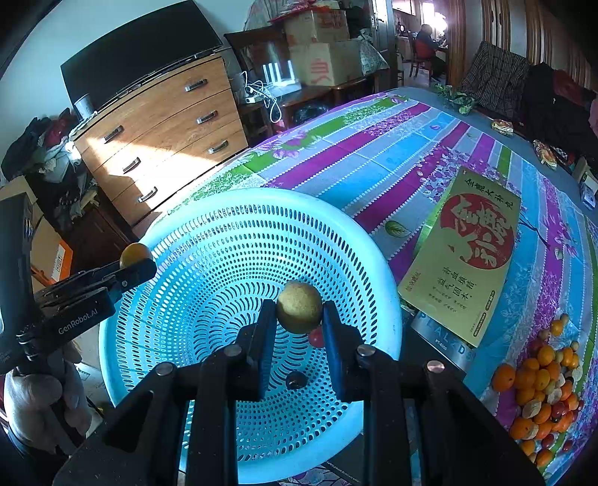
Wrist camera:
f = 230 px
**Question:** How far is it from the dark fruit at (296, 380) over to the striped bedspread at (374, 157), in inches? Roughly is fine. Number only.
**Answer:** 20

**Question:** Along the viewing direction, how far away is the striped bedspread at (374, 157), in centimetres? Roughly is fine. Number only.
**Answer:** 51

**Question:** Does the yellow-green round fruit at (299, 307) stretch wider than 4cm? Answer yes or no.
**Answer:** No.

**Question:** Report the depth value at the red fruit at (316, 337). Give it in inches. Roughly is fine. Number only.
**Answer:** 11

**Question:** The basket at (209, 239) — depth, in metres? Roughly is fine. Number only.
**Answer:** 0.33

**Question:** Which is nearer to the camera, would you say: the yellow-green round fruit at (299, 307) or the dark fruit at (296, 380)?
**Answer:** yellow-green round fruit

